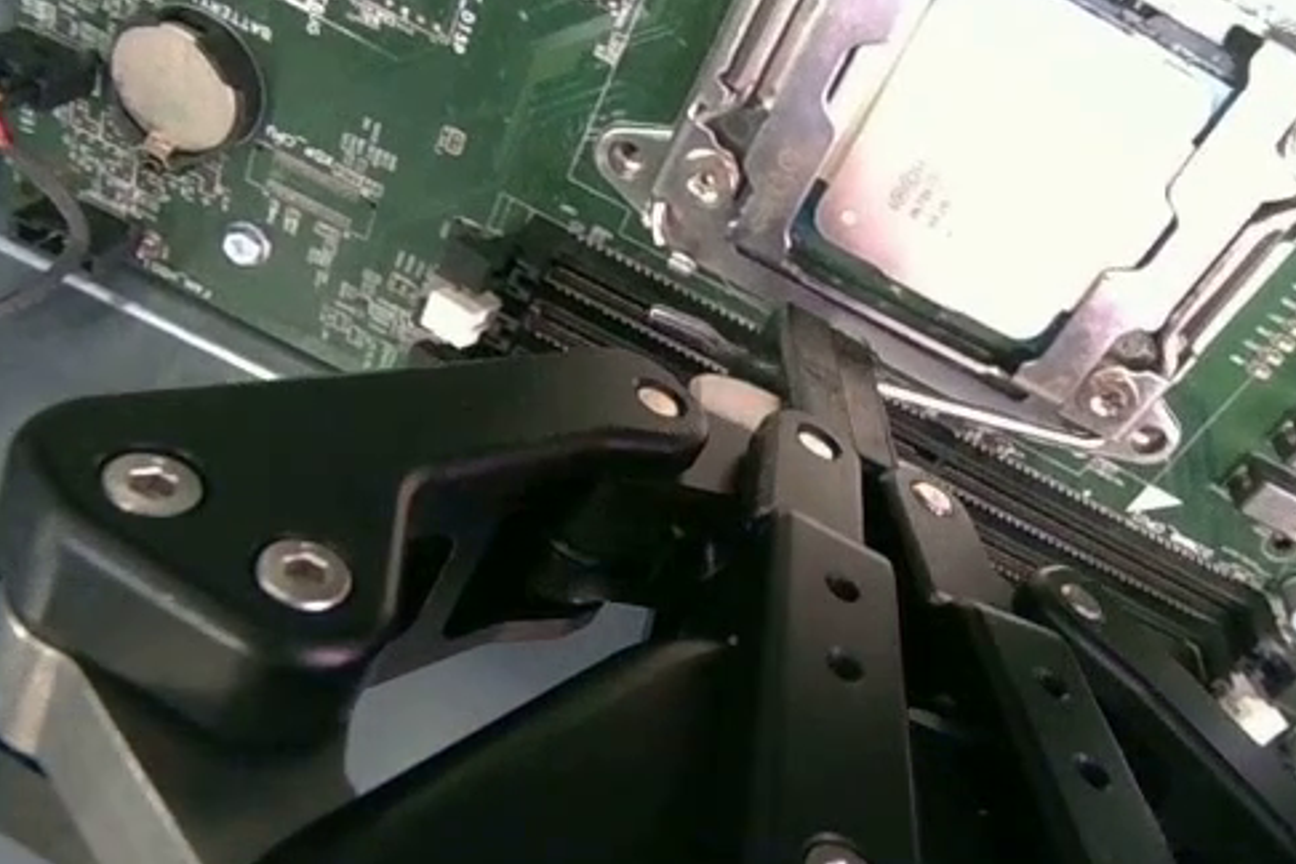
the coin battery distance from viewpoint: 161mm.
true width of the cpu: 44mm.
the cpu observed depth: 144mm.
